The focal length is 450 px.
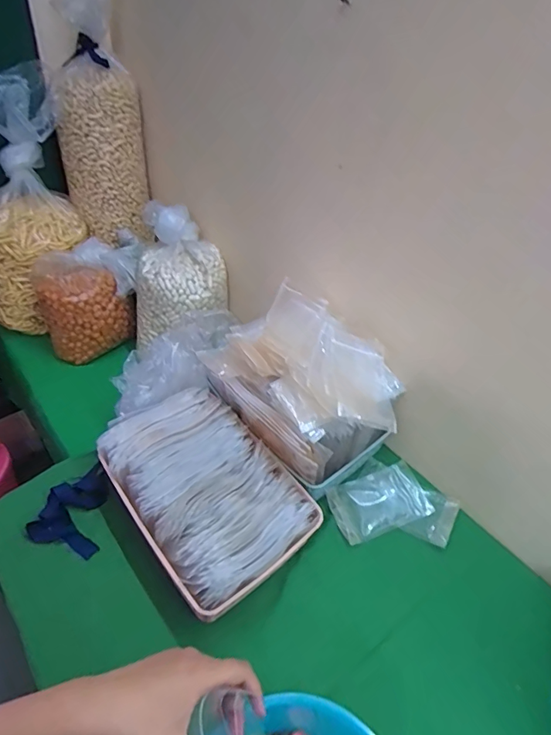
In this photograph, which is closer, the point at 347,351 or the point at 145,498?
the point at 145,498

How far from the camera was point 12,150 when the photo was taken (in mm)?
998

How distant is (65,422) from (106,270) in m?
0.814

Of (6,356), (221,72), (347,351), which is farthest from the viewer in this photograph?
(6,356)

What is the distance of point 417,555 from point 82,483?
55.3 centimetres

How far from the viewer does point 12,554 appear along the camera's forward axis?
0.690 m

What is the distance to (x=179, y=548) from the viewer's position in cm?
63.2

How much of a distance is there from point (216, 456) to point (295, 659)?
29.2cm

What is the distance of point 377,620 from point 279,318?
1.542 feet

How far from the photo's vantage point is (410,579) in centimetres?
70.9

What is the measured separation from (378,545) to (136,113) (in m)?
1.091

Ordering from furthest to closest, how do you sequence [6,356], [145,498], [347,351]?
[6,356] → [347,351] → [145,498]

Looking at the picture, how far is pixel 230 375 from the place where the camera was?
2.423 ft

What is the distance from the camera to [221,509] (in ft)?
2.219

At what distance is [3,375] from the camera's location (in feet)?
4.714

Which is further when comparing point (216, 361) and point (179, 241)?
point (179, 241)

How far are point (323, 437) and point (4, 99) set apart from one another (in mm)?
1073

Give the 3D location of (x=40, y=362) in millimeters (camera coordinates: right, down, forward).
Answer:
(-750, -17, 1420)

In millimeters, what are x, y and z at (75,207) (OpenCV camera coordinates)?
(-518, -413, 1126)

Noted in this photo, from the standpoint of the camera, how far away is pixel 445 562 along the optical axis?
2.364ft

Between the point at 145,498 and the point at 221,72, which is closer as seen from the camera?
the point at 145,498

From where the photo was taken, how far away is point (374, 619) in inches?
26.48

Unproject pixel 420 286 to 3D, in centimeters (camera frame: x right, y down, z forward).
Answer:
(23.3, -13.1, 73.0)
